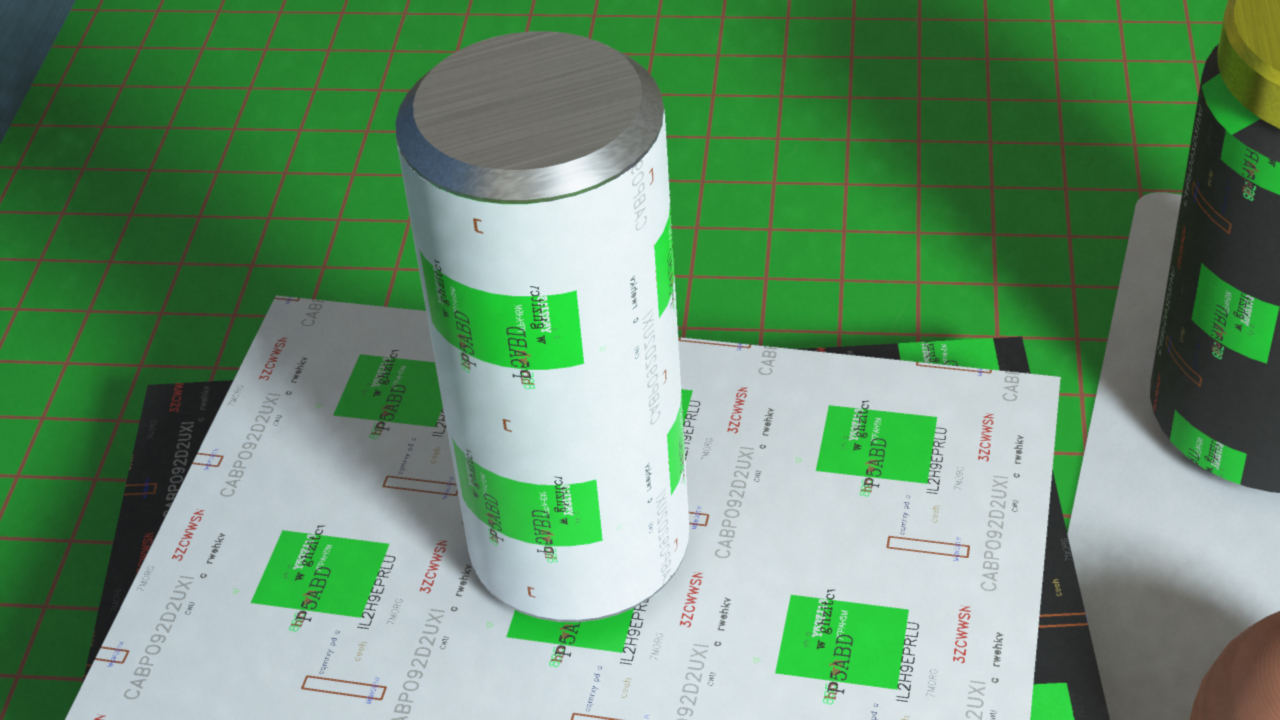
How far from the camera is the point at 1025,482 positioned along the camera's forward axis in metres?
0.496

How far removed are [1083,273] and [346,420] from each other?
0.233 metres

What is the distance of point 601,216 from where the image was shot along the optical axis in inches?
15.29

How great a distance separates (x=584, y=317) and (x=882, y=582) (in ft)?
0.383

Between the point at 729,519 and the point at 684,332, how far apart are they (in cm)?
12.3

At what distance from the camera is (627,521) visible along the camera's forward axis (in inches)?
17.68

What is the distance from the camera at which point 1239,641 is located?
17.67 inches

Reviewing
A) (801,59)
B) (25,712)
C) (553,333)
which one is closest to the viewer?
(553,333)

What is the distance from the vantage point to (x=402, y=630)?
47.4 cm

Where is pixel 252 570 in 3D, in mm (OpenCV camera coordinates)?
(-94, 51, 490)

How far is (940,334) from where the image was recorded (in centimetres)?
60.0

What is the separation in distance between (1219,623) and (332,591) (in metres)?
0.224

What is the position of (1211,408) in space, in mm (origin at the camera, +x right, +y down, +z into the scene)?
(150, 13, 533)

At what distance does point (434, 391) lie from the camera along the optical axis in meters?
0.531

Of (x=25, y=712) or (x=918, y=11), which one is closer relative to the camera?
(x=25, y=712)

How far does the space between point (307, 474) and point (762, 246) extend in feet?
0.603

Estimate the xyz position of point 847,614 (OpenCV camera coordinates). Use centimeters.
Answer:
(4.8, 5.9, 47.0)

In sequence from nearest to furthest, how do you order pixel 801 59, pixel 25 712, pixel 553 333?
pixel 553 333
pixel 25 712
pixel 801 59

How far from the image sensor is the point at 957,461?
1.649 ft

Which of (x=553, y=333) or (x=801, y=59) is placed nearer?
(x=553, y=333)

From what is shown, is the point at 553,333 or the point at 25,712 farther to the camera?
the point at 25,712

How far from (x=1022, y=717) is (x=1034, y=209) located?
23.3cm

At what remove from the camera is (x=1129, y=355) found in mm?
588
